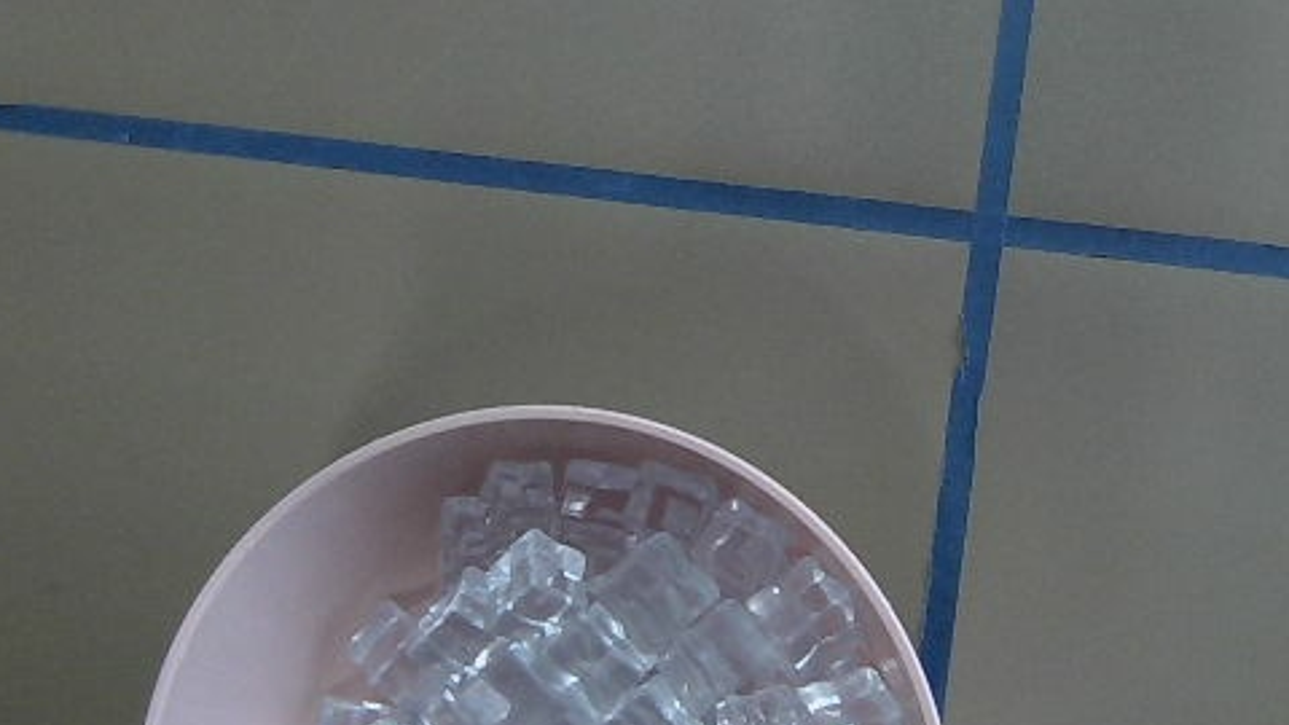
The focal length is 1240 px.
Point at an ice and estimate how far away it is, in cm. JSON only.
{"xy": [656, 592], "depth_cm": 33.6}
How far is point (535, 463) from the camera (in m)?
0.352
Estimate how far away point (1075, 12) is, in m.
0.397
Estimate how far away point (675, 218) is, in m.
0.403
